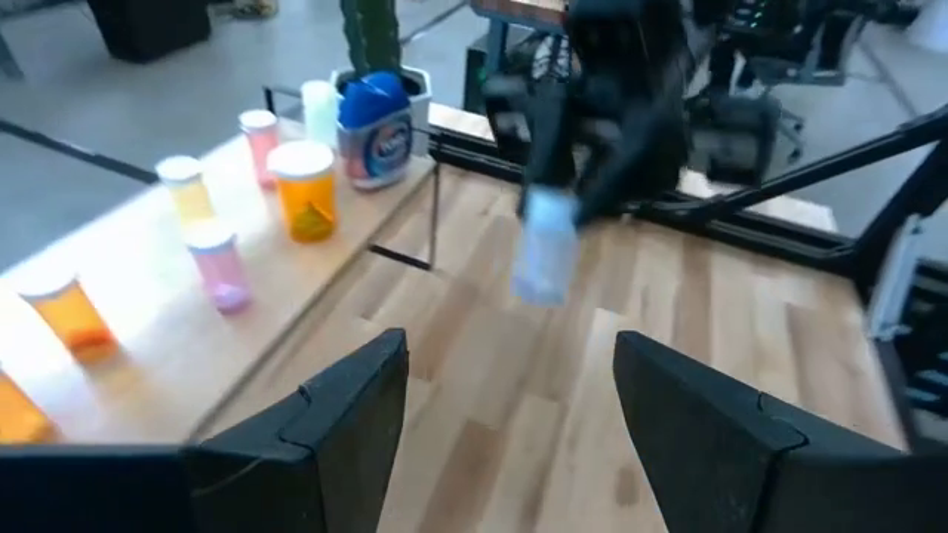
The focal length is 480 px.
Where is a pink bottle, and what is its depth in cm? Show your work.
Pixel: (209, 237)
Edges: (201, 273), (239, 257)
Size in the image = √((239 - 201)² + (273 - 257)²) = 41 px
True size ≈ 2.4 cm
Depth = focal length · true size / size in the image = 480 · 2.4 / 41 = 28.1 cm
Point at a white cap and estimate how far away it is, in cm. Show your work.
Pixel: (301, 157)
Edges: (268, 160), (332, 160)
Size in the image = 332 - 268 = 64 px
True size ≈ 4.7 cm
Depth = focal length · true size / size in the image = 480 · 4.7 / 64 = 35.2 cm
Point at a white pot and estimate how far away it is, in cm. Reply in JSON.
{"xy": [416, 74], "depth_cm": 66.3}
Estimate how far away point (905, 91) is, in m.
3.356
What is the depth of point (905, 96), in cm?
325.9
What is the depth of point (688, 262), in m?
0.638
